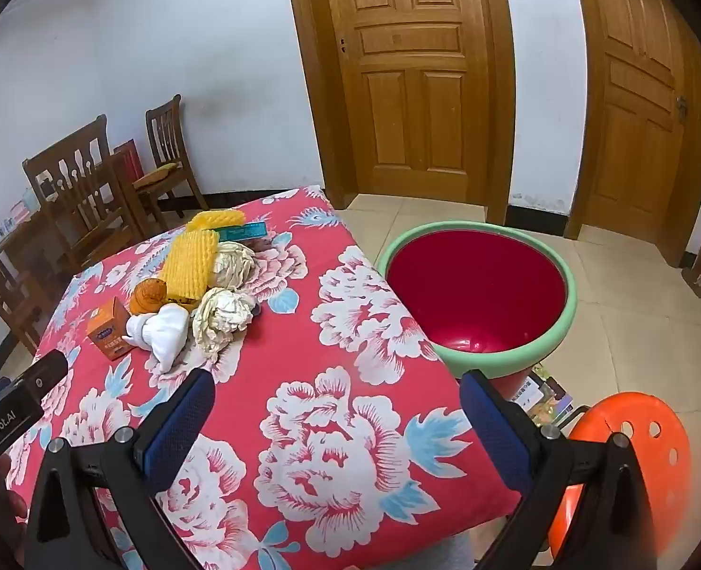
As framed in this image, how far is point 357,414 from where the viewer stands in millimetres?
194

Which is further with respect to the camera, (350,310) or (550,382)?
(550,382)

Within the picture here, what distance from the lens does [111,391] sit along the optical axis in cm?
21.5

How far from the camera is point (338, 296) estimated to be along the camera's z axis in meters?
0.29

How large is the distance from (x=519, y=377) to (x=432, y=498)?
0.19m

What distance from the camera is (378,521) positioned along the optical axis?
0.13 m

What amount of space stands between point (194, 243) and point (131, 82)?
7.849 ft

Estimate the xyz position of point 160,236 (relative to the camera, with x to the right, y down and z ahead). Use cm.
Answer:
(-36.8, -9.5, 47.3)

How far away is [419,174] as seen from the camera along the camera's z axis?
1555 mm

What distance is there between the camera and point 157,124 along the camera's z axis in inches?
58.71

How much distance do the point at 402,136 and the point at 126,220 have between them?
1.48 m

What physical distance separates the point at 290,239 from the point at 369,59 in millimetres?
1394

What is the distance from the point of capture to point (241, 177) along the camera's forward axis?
1731 mm

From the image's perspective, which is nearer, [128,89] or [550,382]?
[550,382]

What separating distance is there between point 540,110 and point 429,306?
3.768 ft

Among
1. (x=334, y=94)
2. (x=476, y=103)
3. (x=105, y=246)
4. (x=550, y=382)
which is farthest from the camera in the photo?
(x=334, y=94)

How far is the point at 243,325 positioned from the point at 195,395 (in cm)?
14.8

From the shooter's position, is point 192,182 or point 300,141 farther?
point 192,182

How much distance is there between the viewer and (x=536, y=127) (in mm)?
962

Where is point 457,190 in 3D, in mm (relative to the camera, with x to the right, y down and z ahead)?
(615, -538, 1525)

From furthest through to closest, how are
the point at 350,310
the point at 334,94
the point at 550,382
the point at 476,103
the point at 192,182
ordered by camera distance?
the point at 192,182 → the point at 334,94 → the point at 476,103 → the point at 550,382 → the point at 350,310

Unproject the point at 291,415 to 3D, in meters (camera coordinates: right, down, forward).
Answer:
(-0.043, 0.097, 0.197)

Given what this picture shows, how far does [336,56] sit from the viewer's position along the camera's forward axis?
47.39 inches
